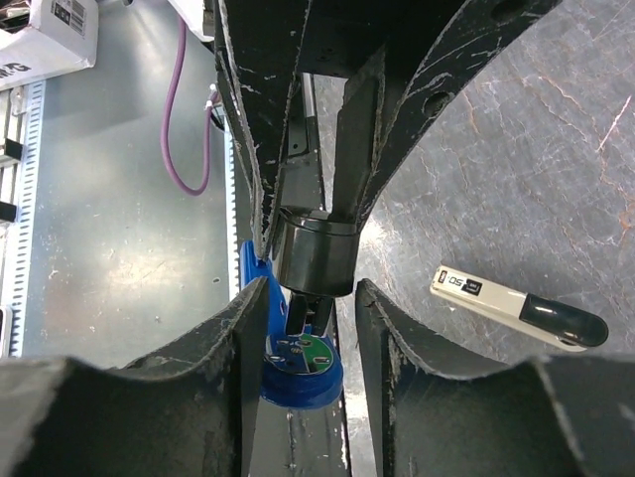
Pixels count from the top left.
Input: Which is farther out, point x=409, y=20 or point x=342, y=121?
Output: point x=342, y=121
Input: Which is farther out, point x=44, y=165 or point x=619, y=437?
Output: point x=44, y=165
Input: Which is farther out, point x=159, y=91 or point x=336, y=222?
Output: point x=159, y=91
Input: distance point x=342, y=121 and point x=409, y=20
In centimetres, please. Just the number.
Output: 5.4
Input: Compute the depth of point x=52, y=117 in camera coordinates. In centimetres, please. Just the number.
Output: 64.0
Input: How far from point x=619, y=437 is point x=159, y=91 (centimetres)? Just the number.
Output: 65.7
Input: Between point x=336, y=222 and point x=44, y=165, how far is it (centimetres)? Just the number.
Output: 67.4
